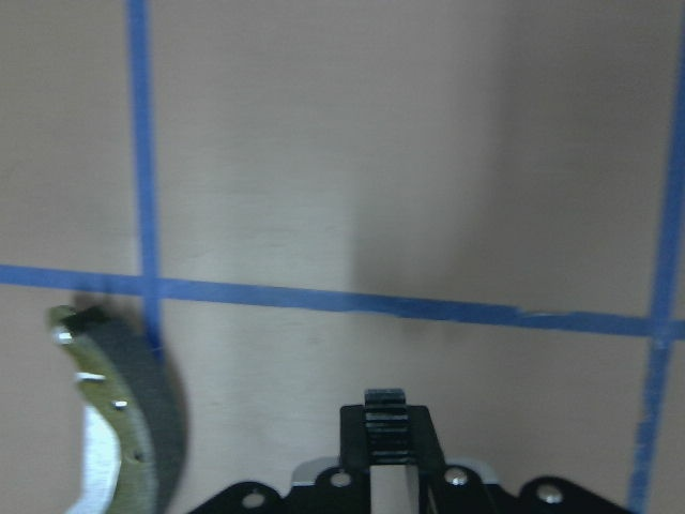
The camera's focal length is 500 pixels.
distance camera to the spot at pixel (618, 308): 0.231 meters
straight-line distance the spot at pixel (642, 25) to the spot at pixel (178, 193): 0.220 meters
the spot at pixel (260, 101) depth value: 0.228 meters
